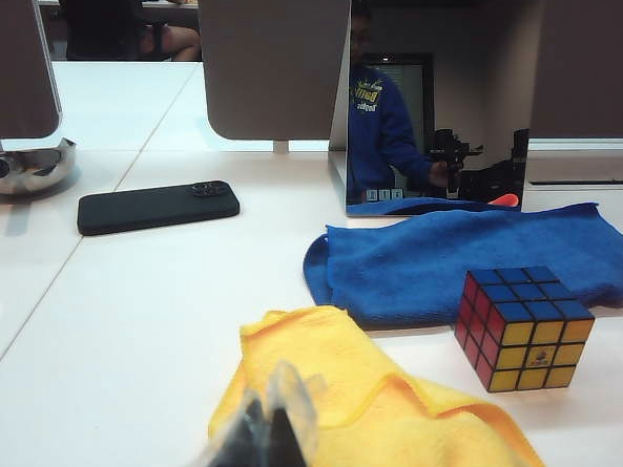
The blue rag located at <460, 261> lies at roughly 43.3 centimeters from the camera.
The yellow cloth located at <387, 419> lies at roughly 25.3 centimeters from the camera.
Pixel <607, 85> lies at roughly 68.9 centimeters from the camera.
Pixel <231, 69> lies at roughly 63.0 centimeters from the camera.
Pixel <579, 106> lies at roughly 70.2 centimeters from the camera.
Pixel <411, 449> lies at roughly 21.5 centimeters from the camera.
